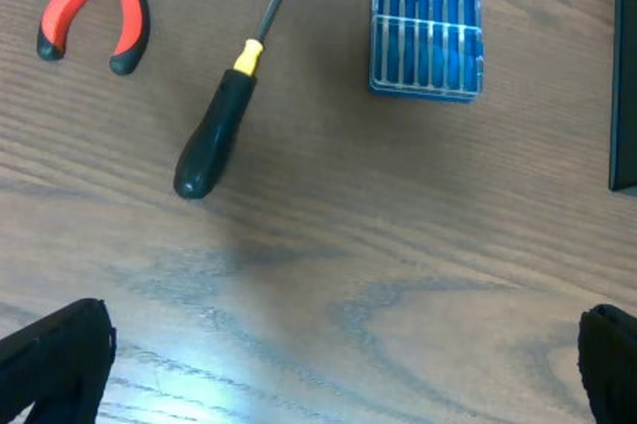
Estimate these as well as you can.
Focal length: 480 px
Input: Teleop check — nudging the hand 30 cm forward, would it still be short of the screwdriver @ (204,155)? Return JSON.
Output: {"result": false}
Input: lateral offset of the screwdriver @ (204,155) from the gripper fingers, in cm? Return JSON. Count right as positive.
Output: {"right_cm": -7.8}
